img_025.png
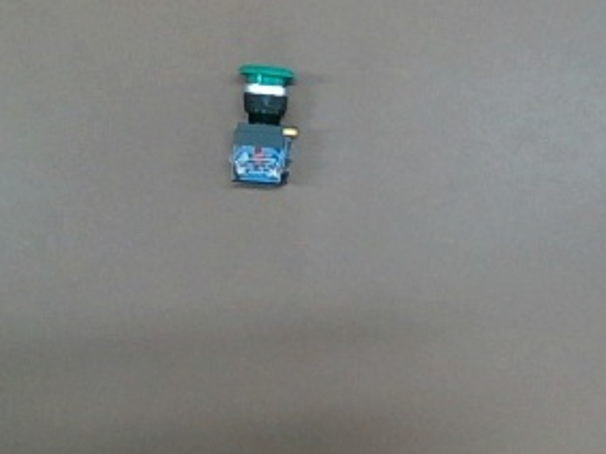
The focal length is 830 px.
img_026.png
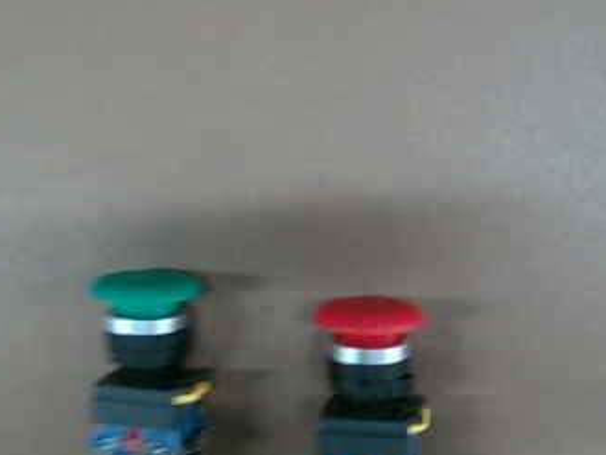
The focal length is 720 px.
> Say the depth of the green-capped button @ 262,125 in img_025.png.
571 mm
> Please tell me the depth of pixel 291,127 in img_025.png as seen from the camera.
592 mm
